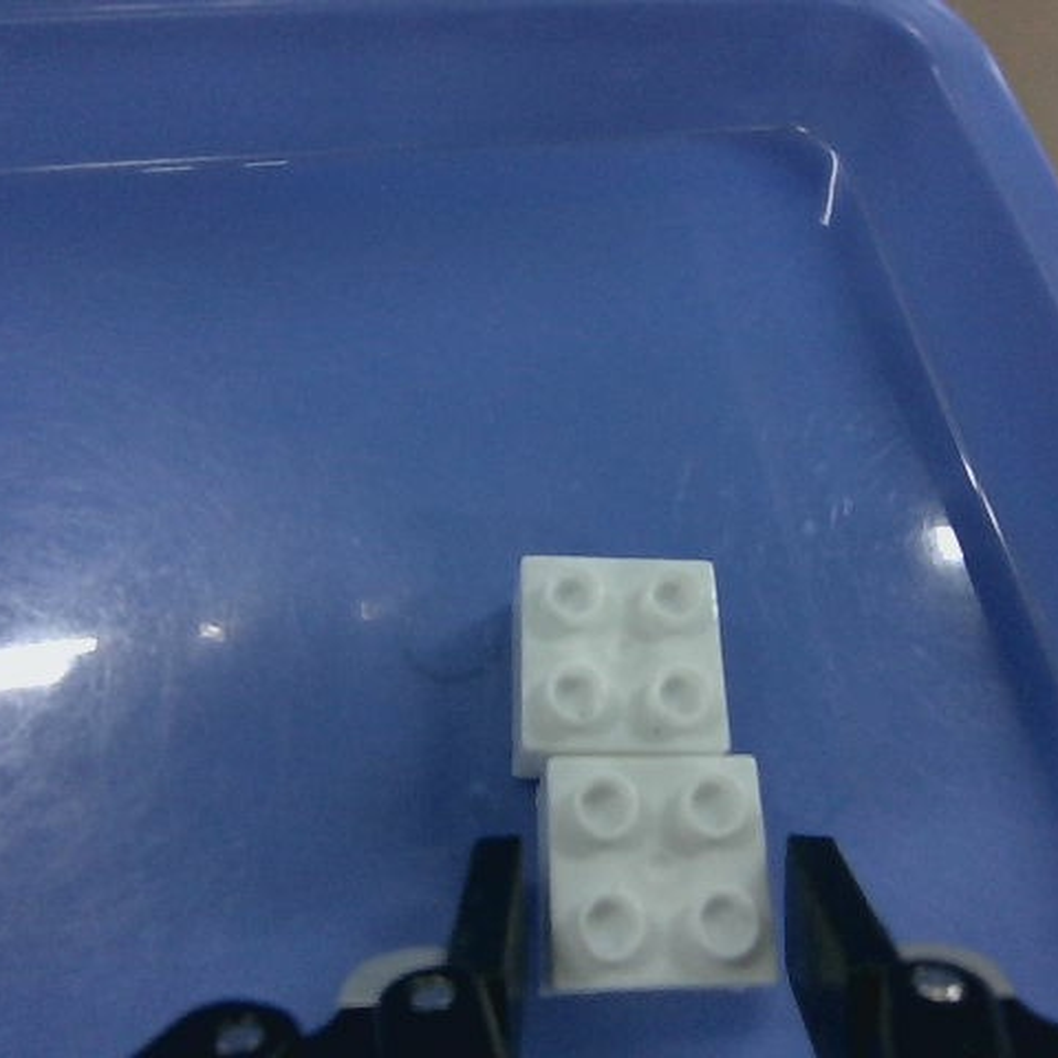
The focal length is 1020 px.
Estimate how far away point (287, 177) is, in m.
0.218
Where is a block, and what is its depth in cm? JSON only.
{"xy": [616, 651], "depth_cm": 16.0}
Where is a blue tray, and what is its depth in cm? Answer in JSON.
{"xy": [289, 314], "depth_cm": 20.3}
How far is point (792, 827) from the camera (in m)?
0.170
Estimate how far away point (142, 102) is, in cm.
20.6
